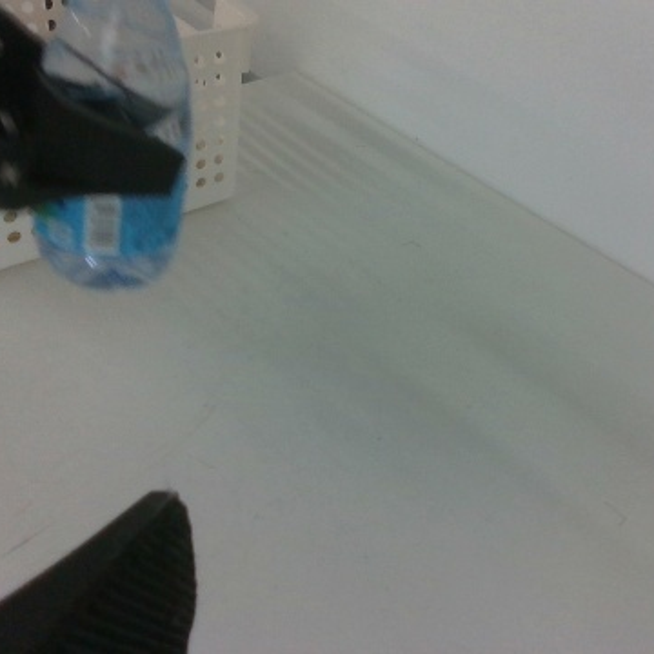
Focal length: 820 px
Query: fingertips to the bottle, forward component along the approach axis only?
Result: 24.0 cm
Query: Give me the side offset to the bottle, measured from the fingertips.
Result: 13.1 cm left
